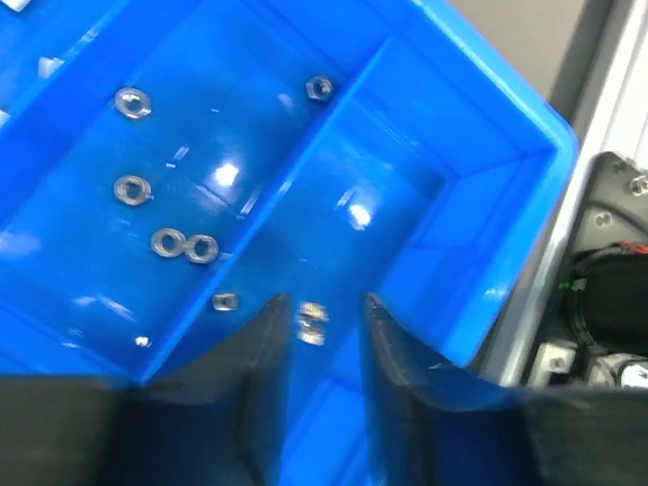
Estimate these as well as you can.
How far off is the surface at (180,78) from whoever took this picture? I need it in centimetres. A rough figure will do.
21
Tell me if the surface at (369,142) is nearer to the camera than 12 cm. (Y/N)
N.
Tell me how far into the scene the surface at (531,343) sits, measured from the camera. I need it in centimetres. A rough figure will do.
28
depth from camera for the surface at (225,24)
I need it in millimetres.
220
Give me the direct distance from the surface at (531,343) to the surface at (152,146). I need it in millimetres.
250
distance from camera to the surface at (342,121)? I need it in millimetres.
238
